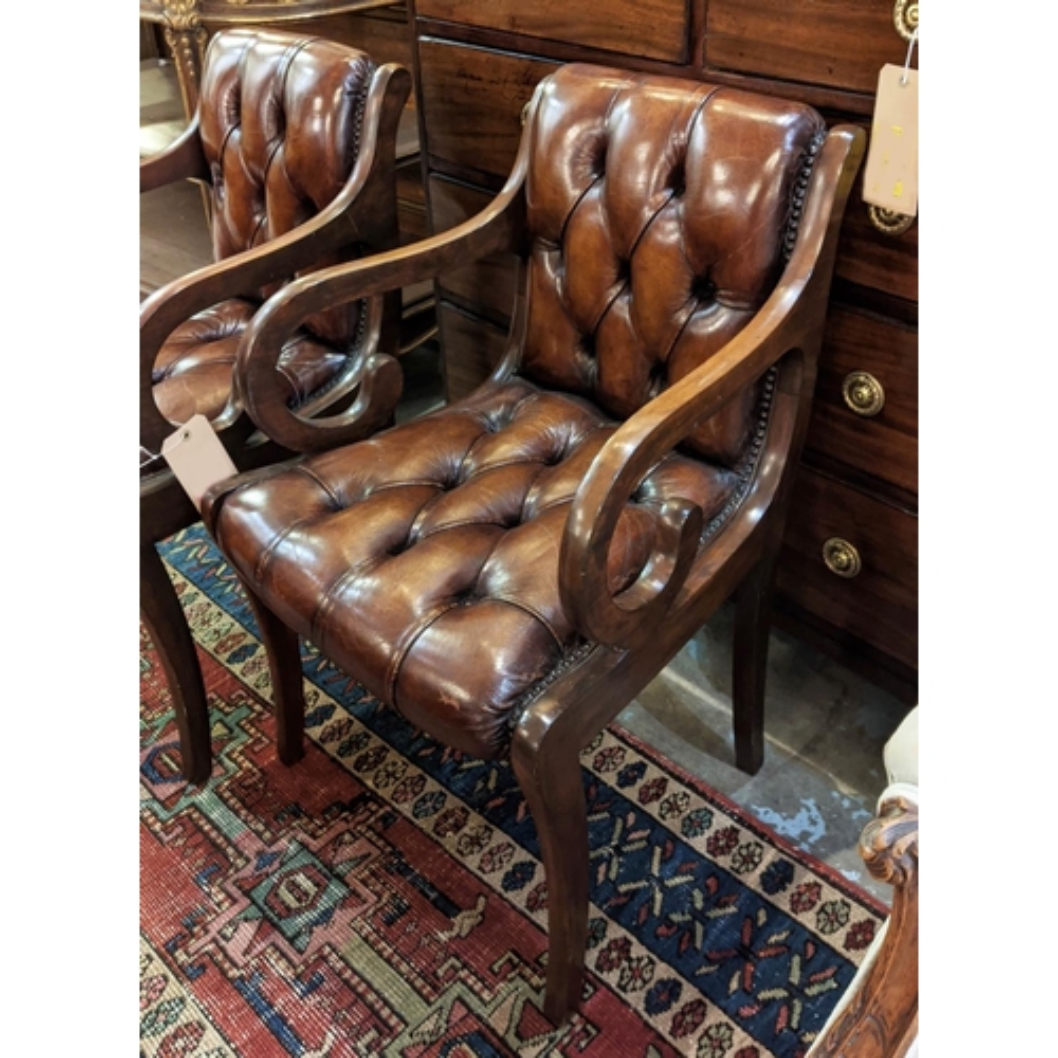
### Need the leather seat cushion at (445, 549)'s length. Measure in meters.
Roughly 0.45 meters

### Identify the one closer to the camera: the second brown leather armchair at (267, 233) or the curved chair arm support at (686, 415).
The curved chair arm support

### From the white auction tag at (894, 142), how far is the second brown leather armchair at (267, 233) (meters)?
Roughly 0.76 meters

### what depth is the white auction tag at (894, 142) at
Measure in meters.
Roughly 1.29 meters

